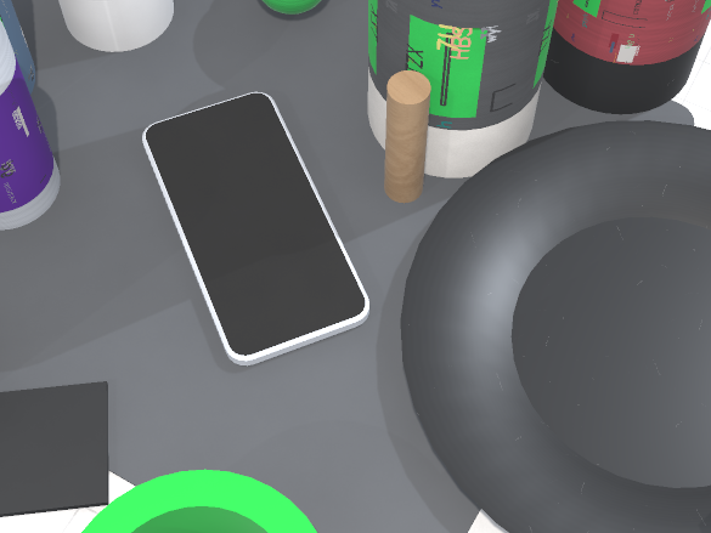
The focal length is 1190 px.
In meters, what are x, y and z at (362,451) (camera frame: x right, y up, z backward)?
(0.003, -0.082, -0.528)

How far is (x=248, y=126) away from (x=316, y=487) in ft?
0.64

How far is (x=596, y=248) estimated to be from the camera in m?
0.58

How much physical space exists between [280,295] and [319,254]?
0.095 ft

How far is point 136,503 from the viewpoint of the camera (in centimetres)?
46.7

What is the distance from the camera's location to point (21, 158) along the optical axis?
0.55m

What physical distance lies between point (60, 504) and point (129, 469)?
0.03m

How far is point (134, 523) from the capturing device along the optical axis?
0.46m

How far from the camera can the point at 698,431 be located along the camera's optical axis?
0.53 metres

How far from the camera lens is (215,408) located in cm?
53.9

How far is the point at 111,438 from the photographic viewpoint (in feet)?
1.75

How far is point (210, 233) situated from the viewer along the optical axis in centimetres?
57.7

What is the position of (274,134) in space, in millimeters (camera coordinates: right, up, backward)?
(-42, 68, -608)

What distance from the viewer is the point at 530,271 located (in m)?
0.57

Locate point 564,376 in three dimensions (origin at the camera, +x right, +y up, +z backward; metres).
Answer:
(0.096, -0.051, -0.542)

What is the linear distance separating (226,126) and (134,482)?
0.627 feet
